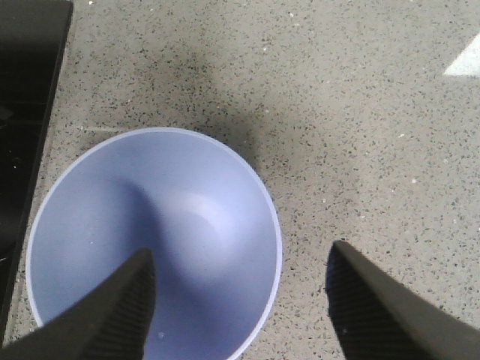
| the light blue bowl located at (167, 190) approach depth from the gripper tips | 16.2 centimetres |
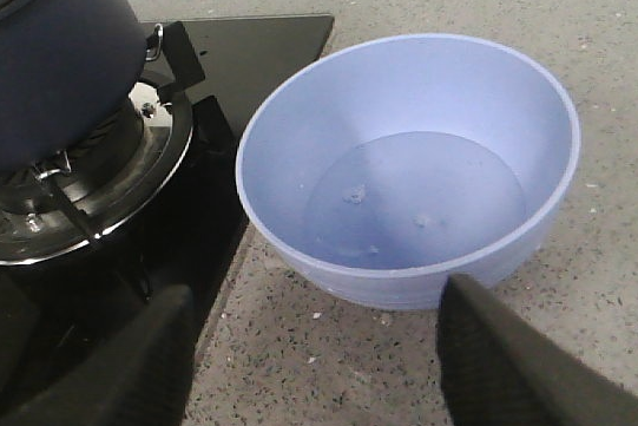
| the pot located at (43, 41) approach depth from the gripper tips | 19.0 centimetres |
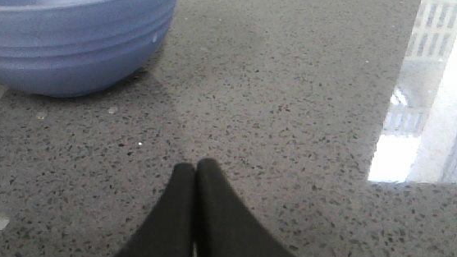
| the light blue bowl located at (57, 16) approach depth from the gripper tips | 8.4 centimetres |
